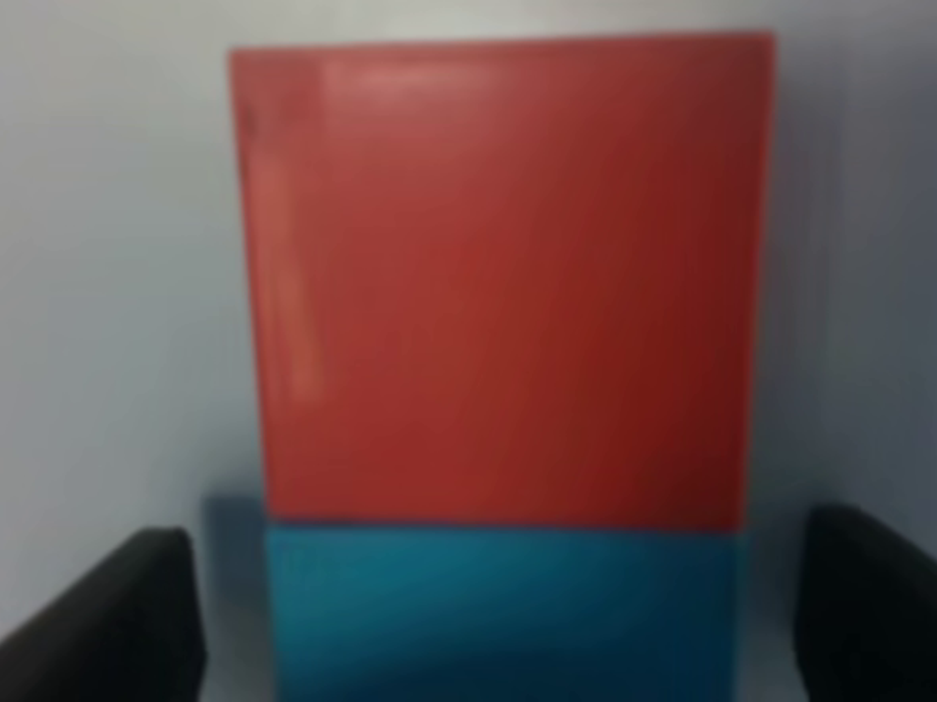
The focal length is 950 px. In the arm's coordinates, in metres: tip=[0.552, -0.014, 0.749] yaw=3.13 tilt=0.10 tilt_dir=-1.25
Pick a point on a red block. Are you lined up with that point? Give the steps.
Red block: at (502, 272)
Going straight down, the gripper lands at: (488, 572)
Gap right in the picture ≈ 0.001 m
Gap up in the picture ≈ 0.044 m
Picture right, in the arm's axes = (cos(yaw), sin(yaw)) = (cos(3.13), sin(3.13)) = (-1.000, 0.012)
Picture up, in the arm's axes = (-sin(yaw), cos(yaw)) = (-0.012, -1.000)
Move = gap right * picture right + gap up * picture up = 0.001 * (-1.000, 0.012) + 0.044 * (-0.012, -1.000) = (-0.002, -0.044) m
New position = tip + move = (0.552, -0.014) + (-0.002, -0.044) = (0.550, -0.058) m
Distance to move = sqrt((-0.002)^2 + (-0.044)^2) = 0.044 m
Lined up (within 0.02 m)? 0.044 >= 0.02, so no
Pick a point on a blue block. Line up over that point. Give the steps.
Blue block: at (502, 617)
Going straight down, the gripper lands at: (488, 572)
Gap right in the picture ≈ 0.002 m
Gap up in the picture ≈ 0.008 m, ignoring height (the point only appears below the landing spot because of the viewpoint)
Picture right, in the arm's axes = (cos(yaw), sin(yaw)) = (cos(3.13), sin(3.13)) = (-1.000, 0.012)
Picture up, in the arm's axes = (-sin(yaw), cos(yaw)) = (-0.012, -1.000)
Move = gap right * picture right + gap up * picture up = 0.002 * (-1.000, 0.012) + 0.008 * (-0.012, -1.000) = (-0.002, -0.008) m
New position = tip + move = (0.552, -0.014) + (-0.002, -0.008) = (0.550, -0.022) m
Distance to move = sqrt((-0.002)^2 + (-0.008)^2) = 0.008 m
Already lined up (within 0.02 m)? 0.008 < 0.02, so yes
